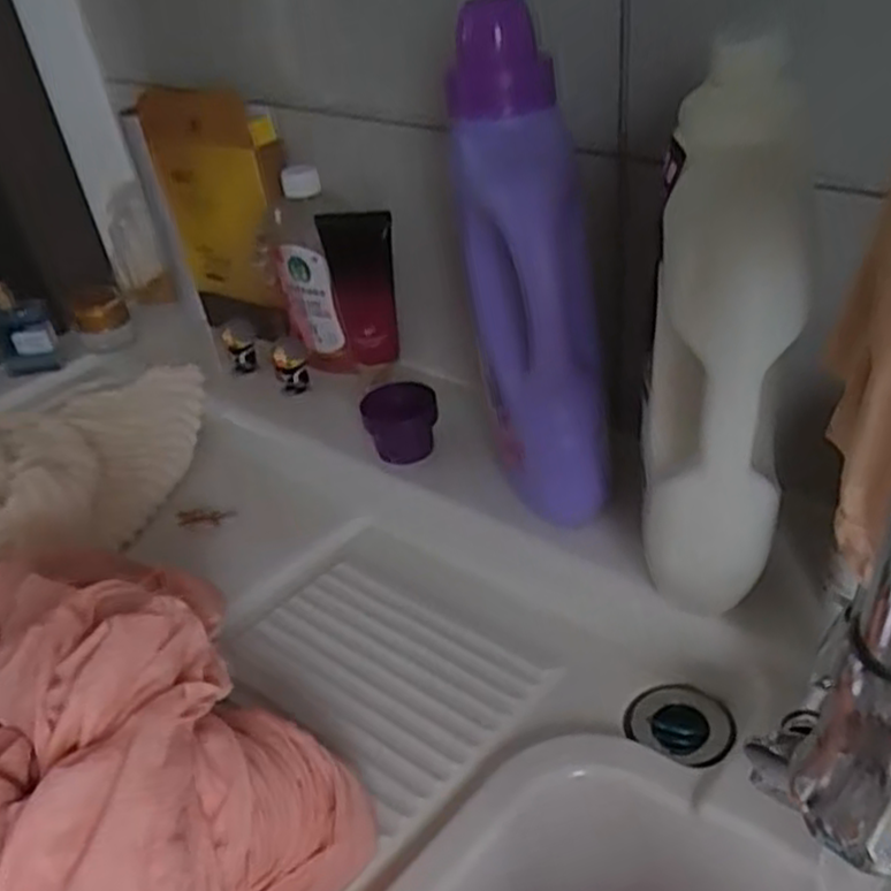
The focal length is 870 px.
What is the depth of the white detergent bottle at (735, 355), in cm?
43.5
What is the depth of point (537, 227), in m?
0.49
